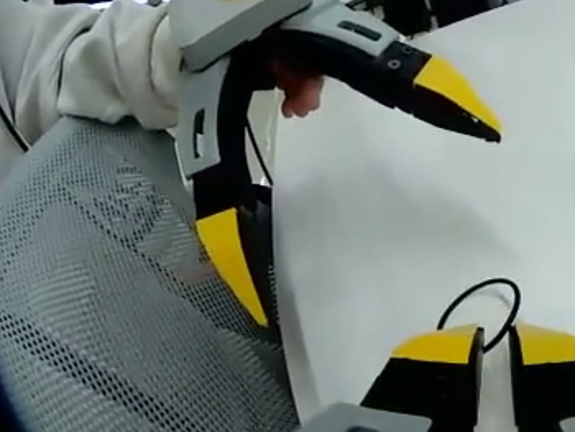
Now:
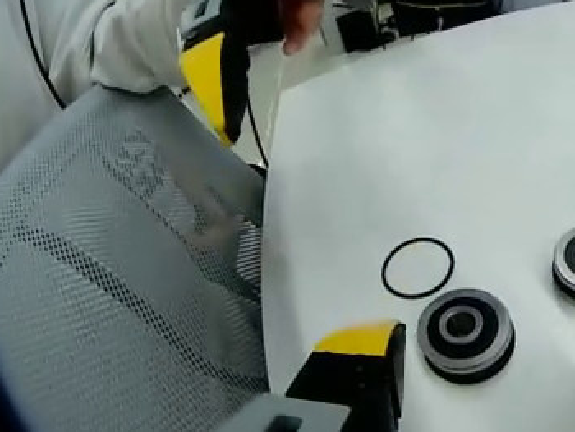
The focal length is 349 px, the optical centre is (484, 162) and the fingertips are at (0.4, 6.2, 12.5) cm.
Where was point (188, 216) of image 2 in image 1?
[192, 249]
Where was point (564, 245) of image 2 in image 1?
out of view
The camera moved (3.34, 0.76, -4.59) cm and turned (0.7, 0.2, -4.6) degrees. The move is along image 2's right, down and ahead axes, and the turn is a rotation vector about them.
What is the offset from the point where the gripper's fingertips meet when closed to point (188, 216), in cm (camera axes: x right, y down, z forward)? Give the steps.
Match in image 1: (192, 249)
Lens distortion: too large to triangulate
Depth by eye ≈ 20.5 cm
Right of the camera ≈ -24.2 cm
Down from the camera ≈ 4.3 cm
From the fingertips = (right, down, depth) - fingertips = (-24.2, 4.3, 20.5) - (0.4, 6.2, 12.5) = (-24.6, -1.9, 8.0) cm
Between the fingers? no
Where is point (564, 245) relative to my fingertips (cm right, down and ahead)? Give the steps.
Match in image 1: out of view, so can't triangulate
Depth by eye ≈ 16.4 cm
Right of the camera ≈ 3.9 cm
Down from the camera ≈ 4.0 cm
From the fingertips = (right, down, depth) - fingertips = (3.9, 4.0, 16.4) - (0.4, 6.2, 12.5) = (3.5, -2.2, 3.9) cm
Between the fingers? no
